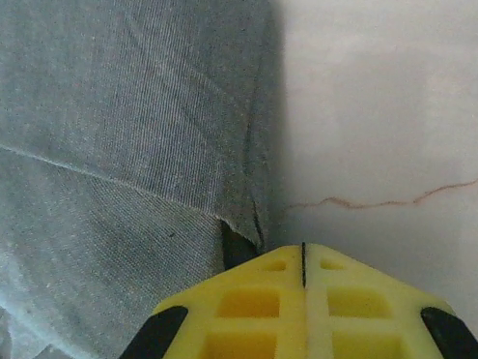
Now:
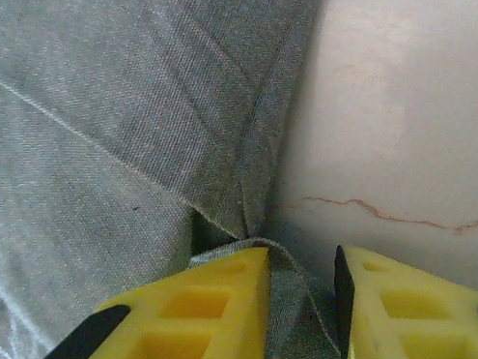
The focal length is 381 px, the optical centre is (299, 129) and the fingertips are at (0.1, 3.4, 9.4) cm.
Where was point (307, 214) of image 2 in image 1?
[299, 216]
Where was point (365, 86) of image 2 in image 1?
[325, 98]
